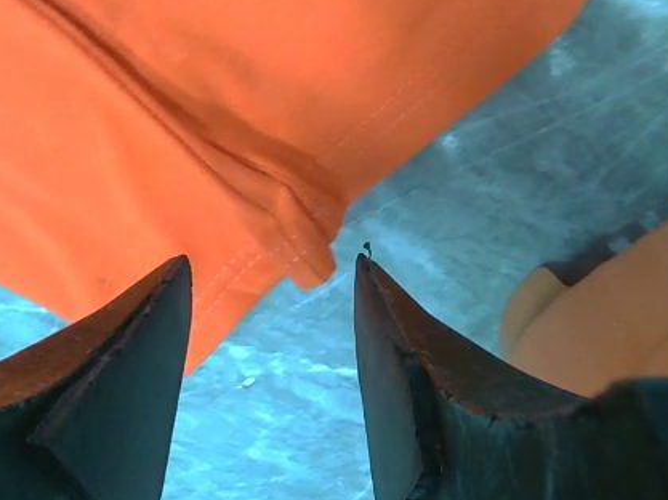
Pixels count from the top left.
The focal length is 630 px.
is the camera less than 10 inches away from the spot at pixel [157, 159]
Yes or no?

Yes

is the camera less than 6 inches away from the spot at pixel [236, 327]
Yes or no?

No

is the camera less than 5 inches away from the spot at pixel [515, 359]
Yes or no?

No

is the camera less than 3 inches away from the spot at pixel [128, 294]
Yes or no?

No

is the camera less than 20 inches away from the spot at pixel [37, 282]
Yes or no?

Yes

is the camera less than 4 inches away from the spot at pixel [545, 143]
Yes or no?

No

